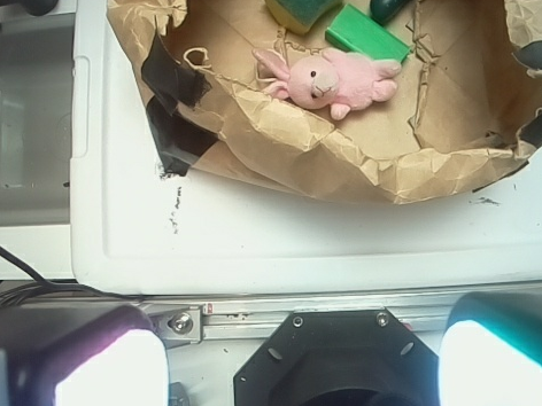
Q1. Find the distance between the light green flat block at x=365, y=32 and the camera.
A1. 28.4 cm.

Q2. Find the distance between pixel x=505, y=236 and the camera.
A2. 28.5 cm.

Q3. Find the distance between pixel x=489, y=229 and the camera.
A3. 28.6 cm.

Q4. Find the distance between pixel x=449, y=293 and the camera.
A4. 29.0 cm.

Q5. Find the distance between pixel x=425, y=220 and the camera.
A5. 29.0 cm.

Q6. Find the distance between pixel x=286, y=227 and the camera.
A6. 29.7 cm.

